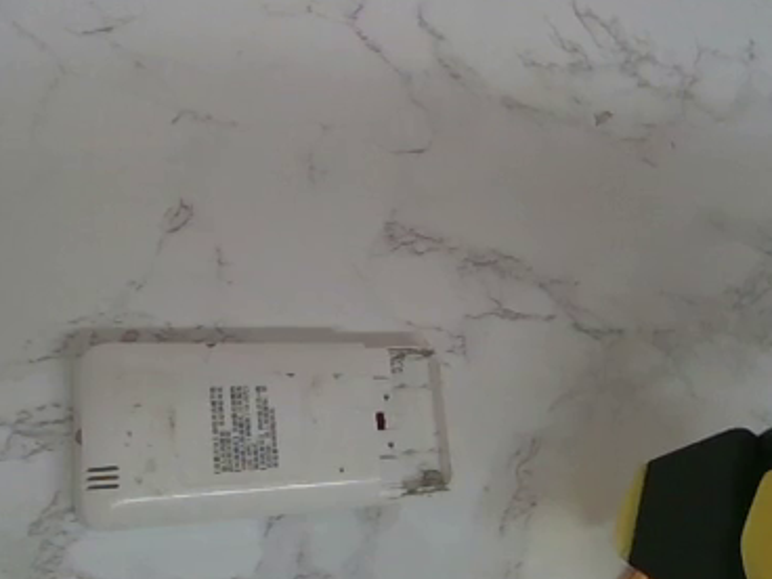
How far ahead of the fingertips is the remote control located at (x=259, y=429), measured along the gripper's pointing direction? Reply in plain English.
12.2 cm more.

Looking at this frame, should the TCP go left to align with the remote control located at (x=259, y=429)? Reply YES or NO.
YES

